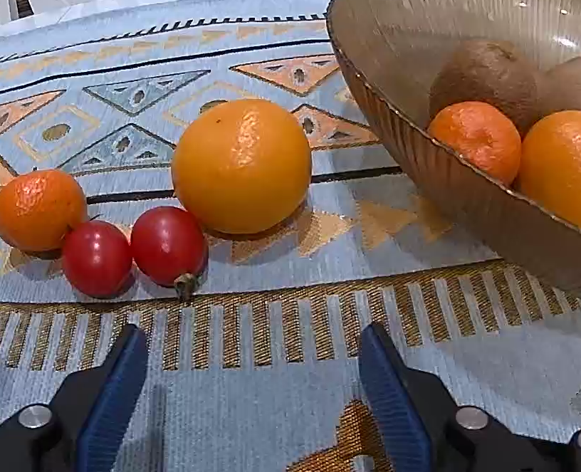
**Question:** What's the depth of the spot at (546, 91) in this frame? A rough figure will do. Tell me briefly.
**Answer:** Close to 18cm.

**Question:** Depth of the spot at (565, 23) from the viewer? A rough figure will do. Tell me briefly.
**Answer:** Close to 24cm.

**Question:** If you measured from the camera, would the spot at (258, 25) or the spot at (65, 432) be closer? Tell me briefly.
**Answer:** the spot at (65, 432)

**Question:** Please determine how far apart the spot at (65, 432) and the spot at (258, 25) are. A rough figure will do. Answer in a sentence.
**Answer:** The distance is about 32cm.

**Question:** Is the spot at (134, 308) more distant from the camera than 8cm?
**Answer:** yes

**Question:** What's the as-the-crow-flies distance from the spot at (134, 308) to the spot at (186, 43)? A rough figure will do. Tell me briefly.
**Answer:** Looks like 22cm.

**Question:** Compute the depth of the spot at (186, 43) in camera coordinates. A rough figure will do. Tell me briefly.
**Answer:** Roughly 30cm.

